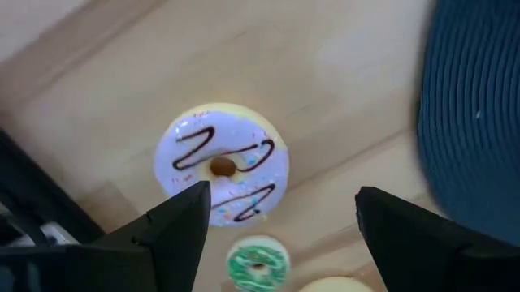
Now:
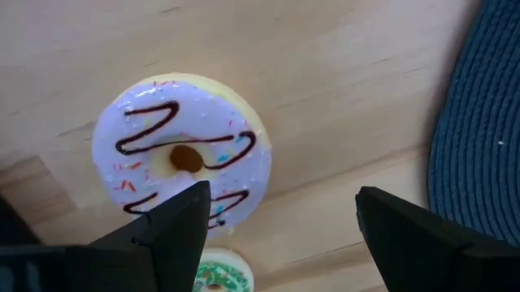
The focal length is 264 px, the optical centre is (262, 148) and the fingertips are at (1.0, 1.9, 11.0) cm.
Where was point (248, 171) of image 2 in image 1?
[272, 169]
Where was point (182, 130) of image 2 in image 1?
[220, 146]
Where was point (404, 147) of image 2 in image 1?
[396, 130]
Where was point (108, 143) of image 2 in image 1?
[167, 163]
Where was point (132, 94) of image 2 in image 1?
[180, 125]
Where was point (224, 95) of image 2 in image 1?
[246, 115]
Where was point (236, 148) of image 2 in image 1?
[260, 153]
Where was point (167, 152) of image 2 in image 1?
[208, 164]
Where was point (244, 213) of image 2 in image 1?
[273, 202]
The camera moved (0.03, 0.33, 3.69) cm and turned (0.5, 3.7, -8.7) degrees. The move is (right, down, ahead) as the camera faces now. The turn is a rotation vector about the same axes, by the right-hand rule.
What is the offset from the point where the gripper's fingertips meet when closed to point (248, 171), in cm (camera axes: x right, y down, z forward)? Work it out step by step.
Match in image 1: (272, 169)
Lens distortion: small
Without the rotation = (272, 169) rotated by (-0.5, -3.7, 8.7) degrees = (252, 171)
Disparity in x = 252 - 248 = 4 px, too small to triangulate
Depth ≈ 12.0 cm
Right of the camera = (x - centre x) · depth / focal length = (248 - 262) · 12.0 / 264 = -0.6 cm
Down from the camera = (y - centre y) · depth / focal length = (171 - 148) · 12.0 / 264 = 1.0 cm
From the fingertips = (right, down, depth) - fingertips = (-0.6, 1.0, 12.0) - (1.0, 1.9, 11.0) = (-1.6, -0.9, 1.0) cm
Between the fingers? maybe
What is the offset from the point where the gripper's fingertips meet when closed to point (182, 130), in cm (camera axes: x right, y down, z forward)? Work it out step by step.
Match in image 1: (220, 146)
Lens distortion: small
Without the rotation = (220, 146) rotated by (-0.5, -3.7, 8.7) degrees = (203, 141)
Disparity in x = 203 - 182 = 21 px
Pixels from centre = 203 - 262 = -59 px
Depth = (focal length · move right - pixels from centre · move ahead) / disparity = (264 · 0.03 - (-59) · 3.69) / 21 = (7.92 - (-217.71)) / 21 = 225.63 / 21 = 10.7 cm
Right of the camera = (x - centre x) · depth / focal length = (182 - 262) · 10.7 / 264 = -3.2 cm
Down from the camera = (y - centre y) · depth / focal length = (130 - 148) · 10.7 / 264 = -0.7 cm
From the fingertips = (right, down, depth) - fingertips = (-3.2, -0.7, 10.7) - (1.0, 1.9, 11.0) = (-4.2, -2.6, -0.3) cm
Between the fingers? no
